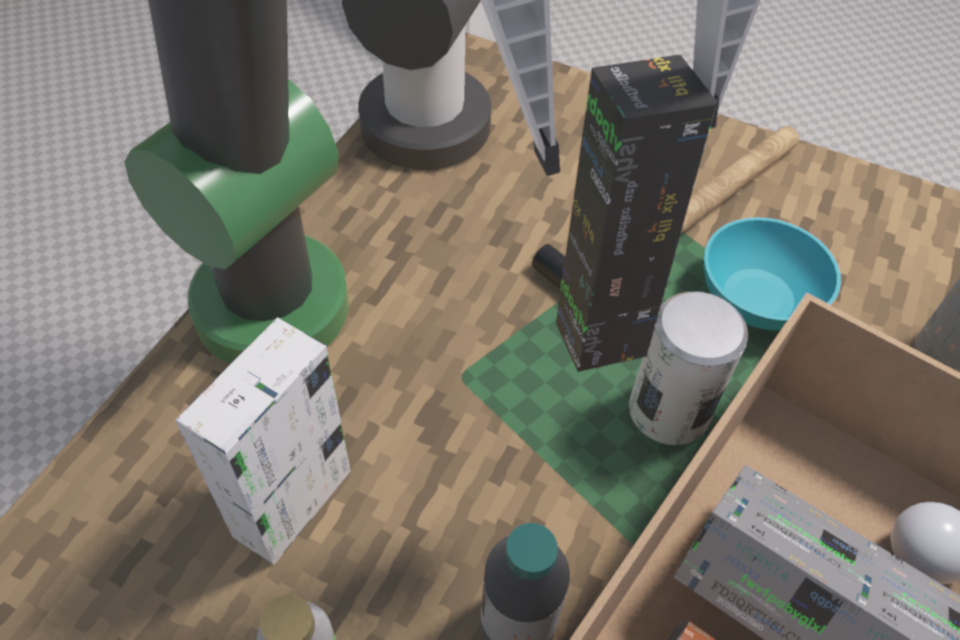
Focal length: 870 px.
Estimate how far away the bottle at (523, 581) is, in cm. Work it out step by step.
Physical span: about 5.1 cm
Endpoints: (484, 579), (568, 585)
Apparent span = sqrt((568 - 484)^2 + (585 - 579)^2) = 84 px
Depth = focal length * physical span / apparent span = 870 * 5.1 / 84 = 52.8 cm
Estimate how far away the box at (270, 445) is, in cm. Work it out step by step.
Physical span: about 11.0 cm
Endpoints: (215, 501), (332, 384)
Apparent span = sqrt((332 - 215)^2 + (501 - 384)^2) = 165 px
Depth = focal length * physical span / apparent span = 870 * 11.0 / 165 = 58.0 cm
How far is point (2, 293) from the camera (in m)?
1.53
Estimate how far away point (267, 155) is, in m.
0.58
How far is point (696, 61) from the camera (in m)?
0.38
